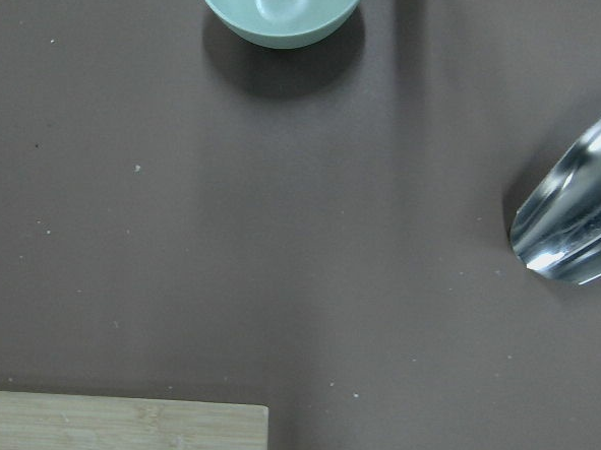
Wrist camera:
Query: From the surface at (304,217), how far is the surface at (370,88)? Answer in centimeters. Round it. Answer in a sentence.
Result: The estimated distance from the surface at (370,88) to the surface at (304,217) is 12 cm.
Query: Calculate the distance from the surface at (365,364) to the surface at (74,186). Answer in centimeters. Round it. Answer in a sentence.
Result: A string stretched from the surface at (365,364) to the surface at (74,186) would measure 27 cm.
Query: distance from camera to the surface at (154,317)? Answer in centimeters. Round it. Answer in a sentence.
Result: The z-distance from the camera to the surface at (154,317) is 37 cm.
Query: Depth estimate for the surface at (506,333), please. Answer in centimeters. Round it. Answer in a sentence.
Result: The camera is separated from the surface at (506,333) by 35 cm.
